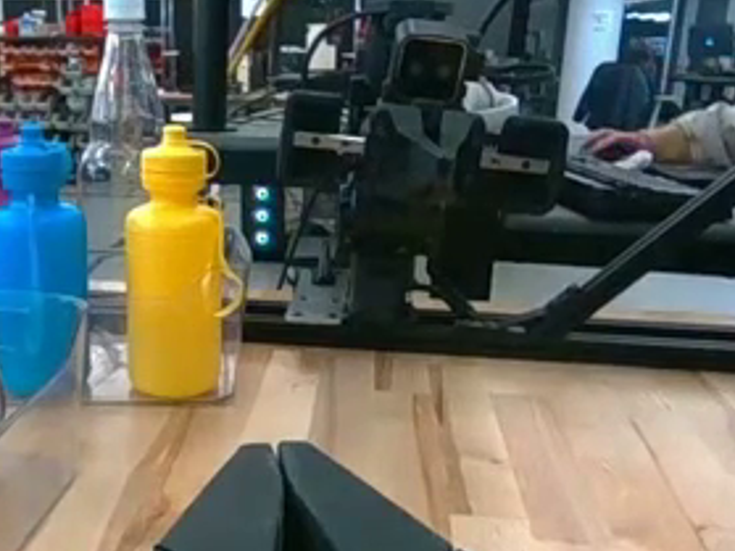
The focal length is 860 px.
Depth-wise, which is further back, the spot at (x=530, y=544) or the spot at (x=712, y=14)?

the spot at (x=712, y=14)

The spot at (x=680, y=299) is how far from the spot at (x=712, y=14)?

4.697 m

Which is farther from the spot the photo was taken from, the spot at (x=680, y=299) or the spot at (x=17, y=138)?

the spot at (x=680, y=299)

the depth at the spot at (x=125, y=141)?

0.642 m

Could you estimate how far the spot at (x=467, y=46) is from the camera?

0.597 m

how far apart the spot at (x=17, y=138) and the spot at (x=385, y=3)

0.291 m

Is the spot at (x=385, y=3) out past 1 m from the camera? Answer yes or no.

no

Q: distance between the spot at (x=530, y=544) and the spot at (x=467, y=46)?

0.321 m

